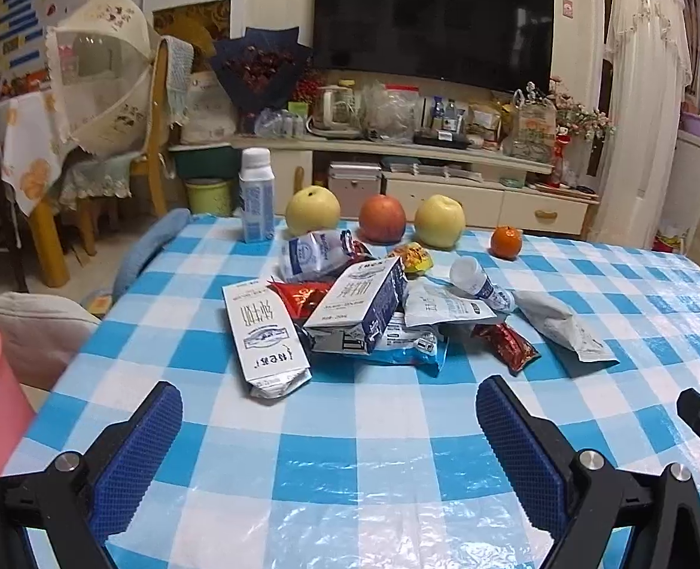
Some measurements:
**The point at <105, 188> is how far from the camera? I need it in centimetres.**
123.0 cm

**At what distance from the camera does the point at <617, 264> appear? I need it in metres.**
0.576 m

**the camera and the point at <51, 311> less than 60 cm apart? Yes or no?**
yes

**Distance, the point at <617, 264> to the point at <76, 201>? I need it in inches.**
73.3 in

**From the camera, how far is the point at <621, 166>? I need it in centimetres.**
145.9 cm

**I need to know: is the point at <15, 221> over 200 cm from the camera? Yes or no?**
no

